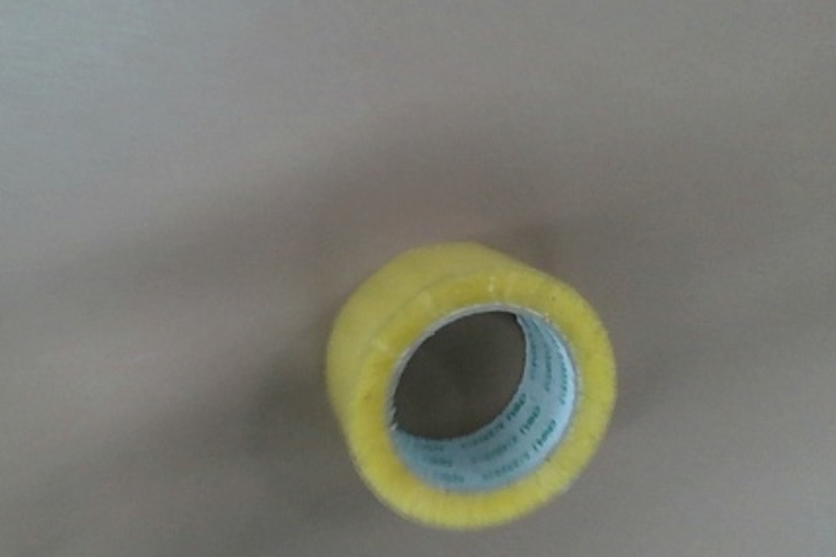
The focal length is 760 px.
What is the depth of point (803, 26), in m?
0.317
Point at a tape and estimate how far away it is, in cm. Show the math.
Location: (486, 476)
Edge pixels: (407, 252), (535, 508)
Size in the image = sqrt((535 - 407)^2 + (508 - 252)^2) = 286 px
Real size: about 11.9 cm
Depth = focal length * real size / size in the image = 760 * 11.9 / 286 = 31.6 cm
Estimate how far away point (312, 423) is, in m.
0.329
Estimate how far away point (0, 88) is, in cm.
26.4
